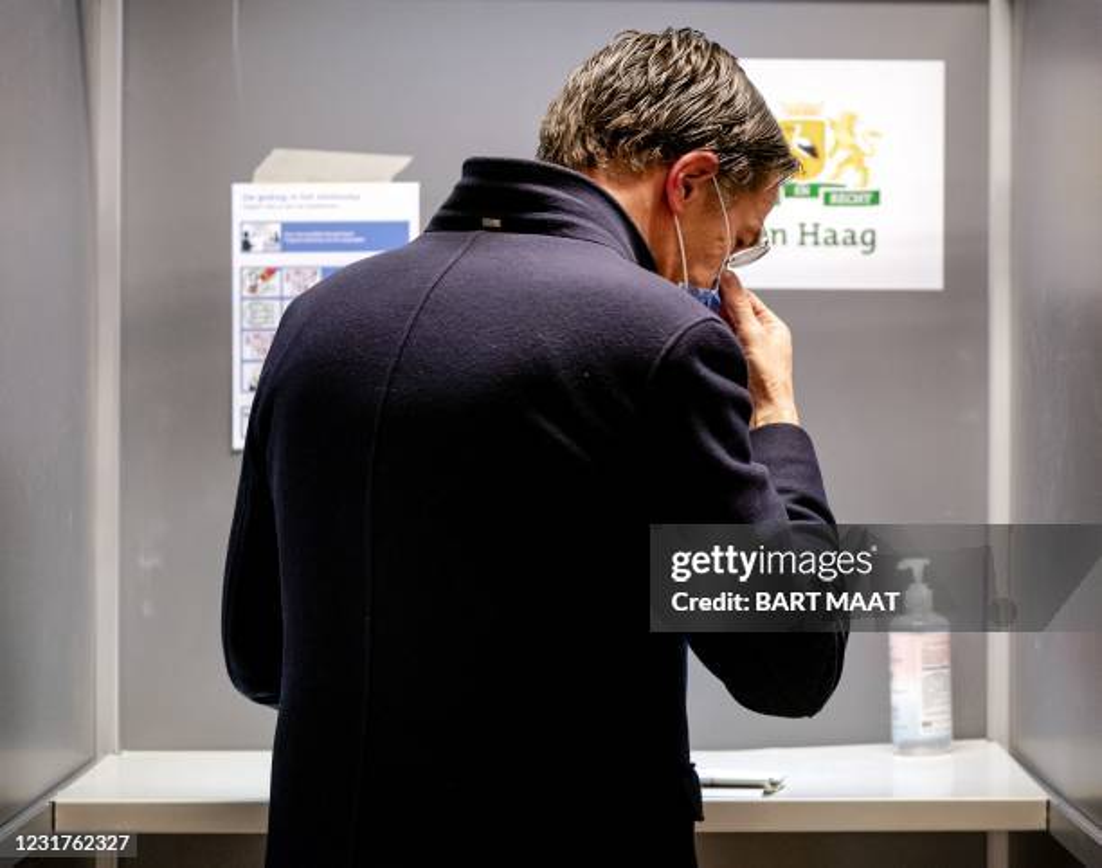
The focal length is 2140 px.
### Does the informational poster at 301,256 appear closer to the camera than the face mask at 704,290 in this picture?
No

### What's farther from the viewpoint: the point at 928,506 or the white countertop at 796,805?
The point at 928,506, it's more distant.

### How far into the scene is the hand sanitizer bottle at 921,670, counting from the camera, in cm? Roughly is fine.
The hand sanitizer bottle at 921,670 sits about 236cm away.

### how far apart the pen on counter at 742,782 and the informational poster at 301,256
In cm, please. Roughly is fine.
They're about 78cm apart.

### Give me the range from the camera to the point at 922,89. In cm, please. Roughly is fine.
Close to 247cm.

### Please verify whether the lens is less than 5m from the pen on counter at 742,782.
Yes

